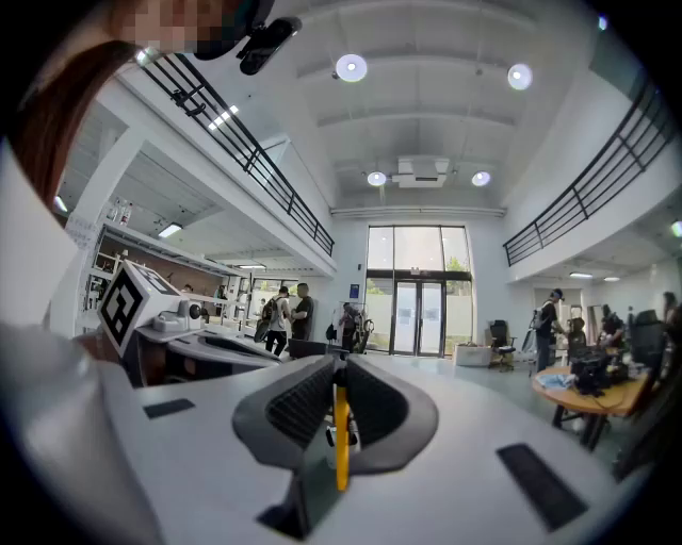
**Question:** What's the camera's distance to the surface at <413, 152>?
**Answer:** 3.59 metres

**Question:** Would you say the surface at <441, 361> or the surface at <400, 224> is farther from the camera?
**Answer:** the surface at <400, 224>

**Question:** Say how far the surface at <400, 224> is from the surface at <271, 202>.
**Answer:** 4.07 metres

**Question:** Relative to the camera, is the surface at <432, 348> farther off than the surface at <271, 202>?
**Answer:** yes

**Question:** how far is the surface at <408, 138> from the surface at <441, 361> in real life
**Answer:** 5.82 metres

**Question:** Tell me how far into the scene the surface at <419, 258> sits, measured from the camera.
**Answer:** 4.64 metres

